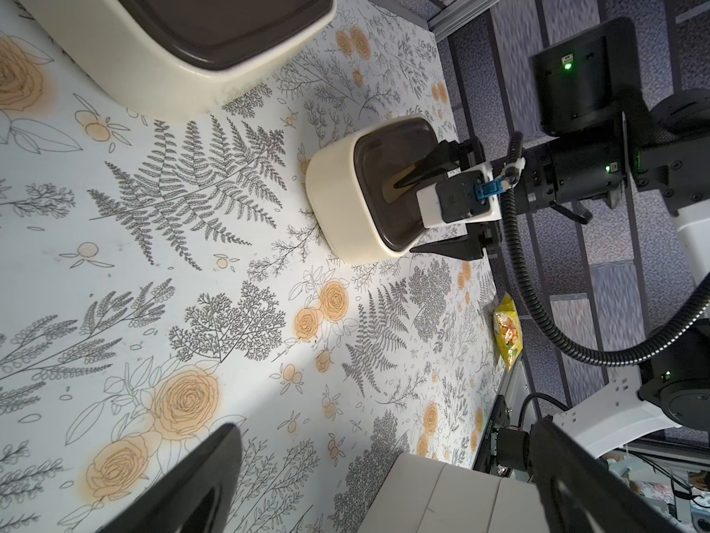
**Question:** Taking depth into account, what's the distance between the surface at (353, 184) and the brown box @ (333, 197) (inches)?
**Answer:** 1.0 in

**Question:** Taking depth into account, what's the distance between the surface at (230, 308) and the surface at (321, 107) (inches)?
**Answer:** 8.9 in

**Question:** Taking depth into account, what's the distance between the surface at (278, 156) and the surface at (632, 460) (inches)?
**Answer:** 45.7 in

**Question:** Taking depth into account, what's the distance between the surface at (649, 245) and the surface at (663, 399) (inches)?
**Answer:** 15.9 in

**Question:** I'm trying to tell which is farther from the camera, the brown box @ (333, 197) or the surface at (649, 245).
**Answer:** The surface at (649, 245)

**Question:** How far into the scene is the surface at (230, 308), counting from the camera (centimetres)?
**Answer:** 23.7 cm

